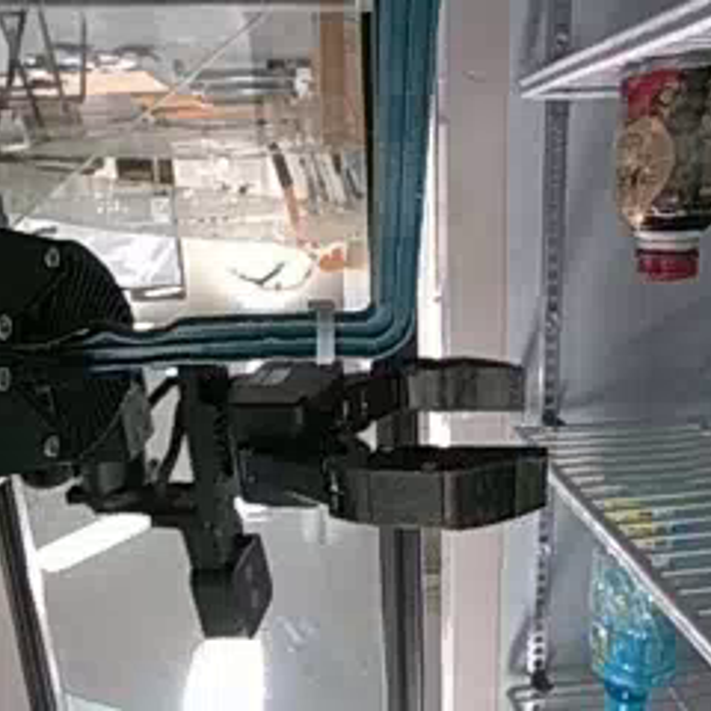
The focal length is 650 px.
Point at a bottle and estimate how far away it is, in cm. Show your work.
Position in the image: (679, 143)
Opposite edges: (679, 57), (679, 279)
Size in the image = 279 − 57 = 222 px
True size ≈ 13.4 cm
Distance = focal length × true size ÷ size in the image = 650 × 13.4 ÷ 222 = 39.2 cm
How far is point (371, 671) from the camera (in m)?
0.781
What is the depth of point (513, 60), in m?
0.519
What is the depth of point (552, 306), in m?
0.563
